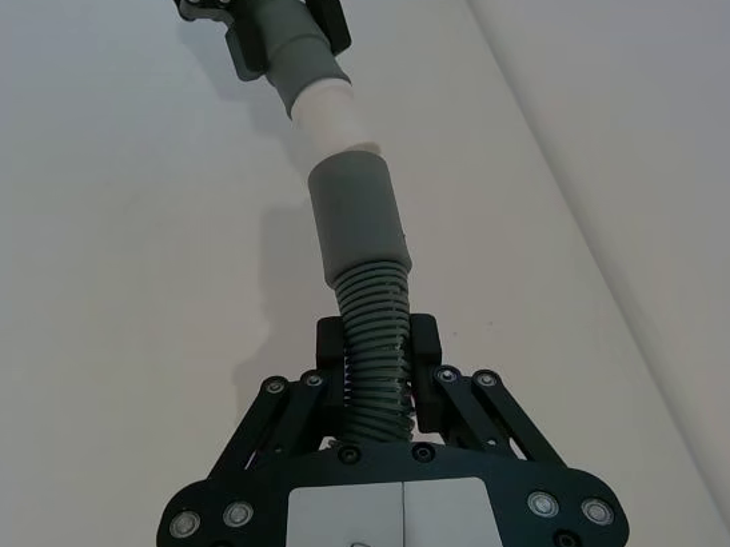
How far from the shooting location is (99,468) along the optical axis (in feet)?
0.731

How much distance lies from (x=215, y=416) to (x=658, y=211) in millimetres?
317

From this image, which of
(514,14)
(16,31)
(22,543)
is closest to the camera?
(22,543)

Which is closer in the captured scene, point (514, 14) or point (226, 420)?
point (226, 420)

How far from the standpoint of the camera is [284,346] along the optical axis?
10.53 inches

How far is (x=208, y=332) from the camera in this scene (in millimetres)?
261

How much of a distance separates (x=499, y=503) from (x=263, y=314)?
188mm

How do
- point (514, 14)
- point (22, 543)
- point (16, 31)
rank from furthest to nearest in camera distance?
point (514, 14) > point (16, 31) > point (22, 543)

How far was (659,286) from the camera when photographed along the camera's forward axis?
0.361 metres

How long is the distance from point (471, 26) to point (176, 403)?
34.3 centimetres

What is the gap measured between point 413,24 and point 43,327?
12.51 inches

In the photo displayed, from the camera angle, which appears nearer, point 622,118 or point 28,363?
point 28,363

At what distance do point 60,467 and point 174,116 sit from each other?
7.67 inches

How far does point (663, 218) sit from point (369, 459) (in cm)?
33.3

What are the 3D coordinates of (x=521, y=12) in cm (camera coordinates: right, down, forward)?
(12.5, -20.9, 42.4)

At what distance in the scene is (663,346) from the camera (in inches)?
13.86

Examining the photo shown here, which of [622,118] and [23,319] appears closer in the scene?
[23,319]

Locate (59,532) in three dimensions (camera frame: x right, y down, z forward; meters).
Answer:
(-0.126, 0.107, 0.210)

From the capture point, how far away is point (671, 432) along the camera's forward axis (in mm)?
310

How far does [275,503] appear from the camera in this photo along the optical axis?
10.3 centimetres

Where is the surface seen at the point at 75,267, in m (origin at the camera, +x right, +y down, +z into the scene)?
(-0.144, -0.003, 0.256)

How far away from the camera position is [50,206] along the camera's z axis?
10.43 inches

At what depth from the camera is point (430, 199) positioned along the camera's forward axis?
13.10 inches
